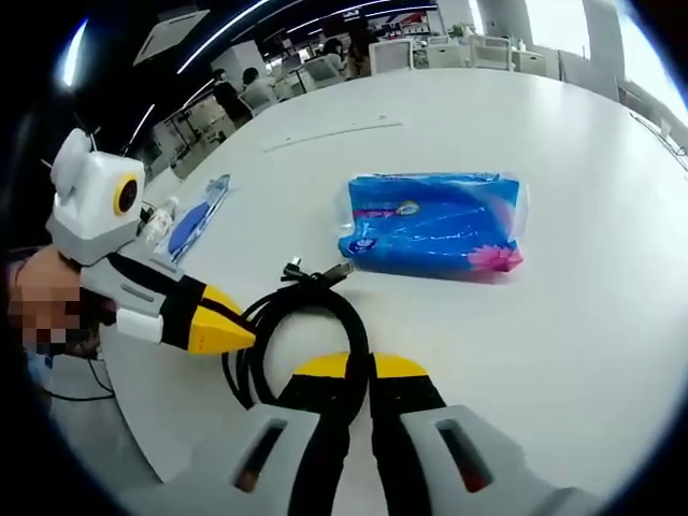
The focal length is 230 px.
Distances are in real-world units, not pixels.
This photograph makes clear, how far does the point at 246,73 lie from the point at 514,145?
3.112 m

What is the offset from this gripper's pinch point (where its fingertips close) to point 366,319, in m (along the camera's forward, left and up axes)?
(0.012, 0.005, 0.012)

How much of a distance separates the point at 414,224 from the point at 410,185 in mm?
31

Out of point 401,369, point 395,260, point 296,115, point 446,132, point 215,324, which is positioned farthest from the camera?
point 296,115

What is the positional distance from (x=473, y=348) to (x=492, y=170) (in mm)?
175

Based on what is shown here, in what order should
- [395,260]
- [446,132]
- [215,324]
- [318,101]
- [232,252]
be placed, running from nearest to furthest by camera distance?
1. [215,324]
2. [395,260]
3. [232,252]
4. [446,132]
5. [318,101]

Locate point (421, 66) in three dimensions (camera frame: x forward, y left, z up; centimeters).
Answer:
(200.7, -81.3, 227.3)

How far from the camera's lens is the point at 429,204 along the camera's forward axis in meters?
0.159

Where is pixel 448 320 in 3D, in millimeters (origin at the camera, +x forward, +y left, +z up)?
(123, -55, -42)

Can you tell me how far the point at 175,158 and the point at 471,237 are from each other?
17.933ft

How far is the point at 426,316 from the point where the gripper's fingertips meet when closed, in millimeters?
35

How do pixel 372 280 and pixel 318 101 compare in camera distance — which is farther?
pixel 318 101

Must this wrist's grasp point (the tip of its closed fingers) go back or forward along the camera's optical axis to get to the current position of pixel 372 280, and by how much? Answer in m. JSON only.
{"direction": "forward", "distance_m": 0.029}

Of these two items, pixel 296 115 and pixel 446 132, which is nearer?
pixel 446 132

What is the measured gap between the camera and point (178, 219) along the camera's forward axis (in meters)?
0.340

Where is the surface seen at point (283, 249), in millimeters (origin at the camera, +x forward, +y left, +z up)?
(204, 67, 1)

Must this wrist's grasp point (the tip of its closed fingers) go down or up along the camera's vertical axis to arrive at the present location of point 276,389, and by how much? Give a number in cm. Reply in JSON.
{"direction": "down", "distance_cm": 3.7}

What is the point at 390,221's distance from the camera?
0.164 m

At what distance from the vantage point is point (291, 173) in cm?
29.7

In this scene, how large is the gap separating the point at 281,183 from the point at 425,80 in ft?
1.738

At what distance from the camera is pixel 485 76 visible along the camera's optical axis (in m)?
0.441

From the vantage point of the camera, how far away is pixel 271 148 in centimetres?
40.9

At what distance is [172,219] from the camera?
0.365 m

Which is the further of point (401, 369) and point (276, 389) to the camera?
point (276, 389)

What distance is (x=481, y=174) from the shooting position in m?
0.163

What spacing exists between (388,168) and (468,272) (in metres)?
0.149

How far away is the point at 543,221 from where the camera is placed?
0.137 metres
